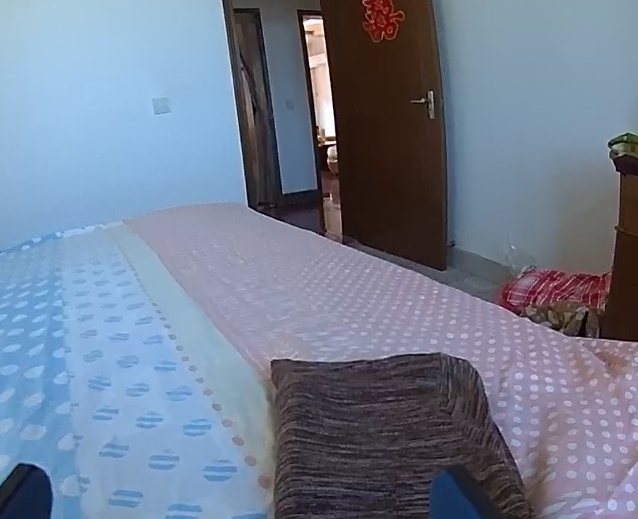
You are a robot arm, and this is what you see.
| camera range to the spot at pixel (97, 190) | 86.4 in |
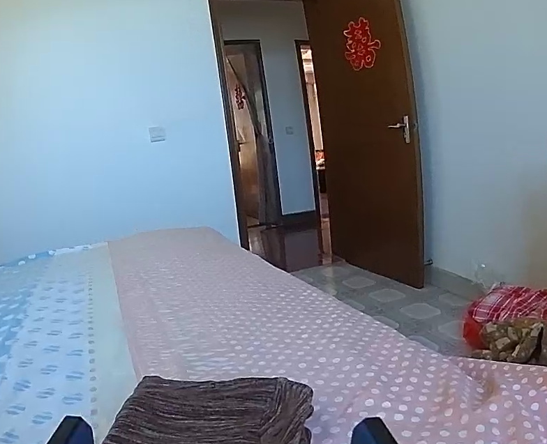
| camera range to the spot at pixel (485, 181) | 78.9 in |
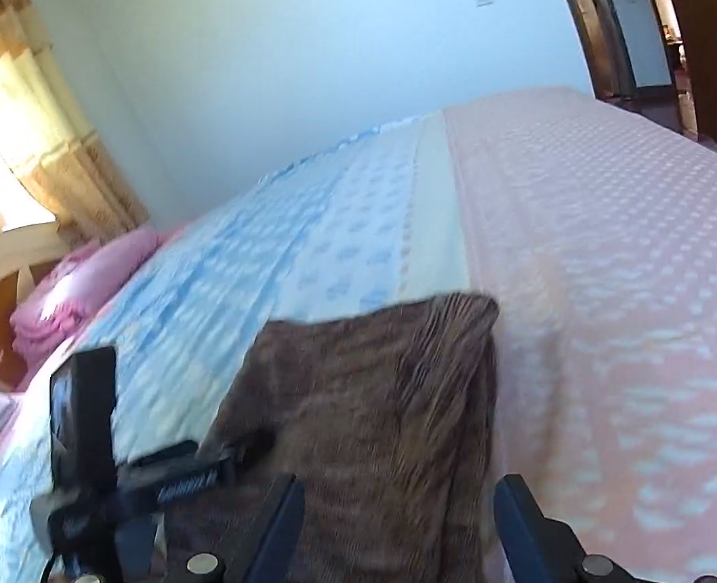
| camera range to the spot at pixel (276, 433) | 10.6 in |
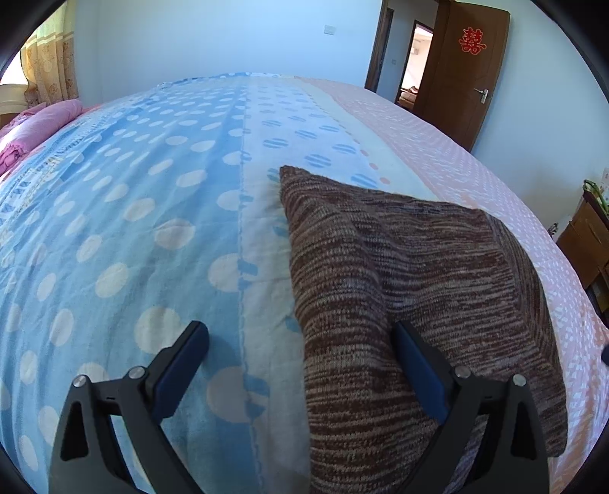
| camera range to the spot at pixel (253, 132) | 10.9 in |
